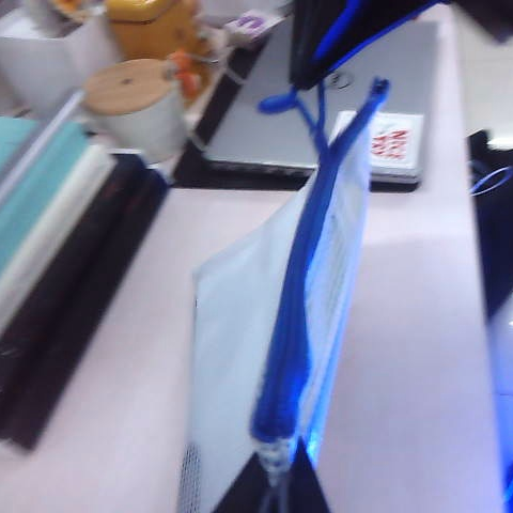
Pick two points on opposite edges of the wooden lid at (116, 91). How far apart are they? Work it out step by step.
True size: about 8.8 cm
Opposite edges: (84, 103), (166, 73)
Size in the image = sqrt((166 - 84)^2 + (103 - 73)^2) = 87 px
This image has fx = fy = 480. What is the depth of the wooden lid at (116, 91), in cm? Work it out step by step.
Distance = focal length * true size / size in the image = 480 * 8.8 / 87 = 48.6 cm
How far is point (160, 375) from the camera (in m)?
0.374
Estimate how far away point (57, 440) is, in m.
0.350
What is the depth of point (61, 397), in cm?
37.2
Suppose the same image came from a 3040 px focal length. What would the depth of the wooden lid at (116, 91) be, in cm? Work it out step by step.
Distance = focal length * true size / size in the image = 3040 * 8.8 / 87 = 307.5 cm
